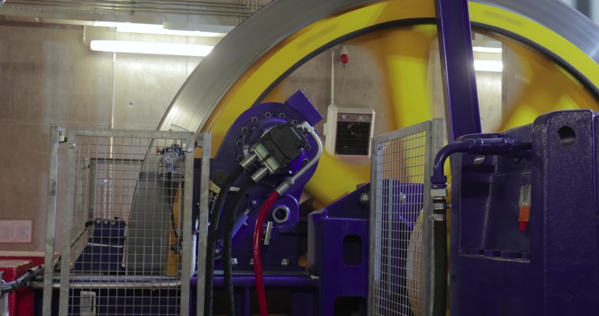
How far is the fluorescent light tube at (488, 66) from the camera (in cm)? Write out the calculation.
Edge pixels: (474, 65), (502, 66)
Real span ≈ 27.5 cm
Apparent span = √((502 − 474)² + (66 − 65)²) = 28 px
Focal length ≈ 540 px
Depth = focal length × real span ÷ apparent span = 540 × 27.5 ÷ 28 = 530.4 cm
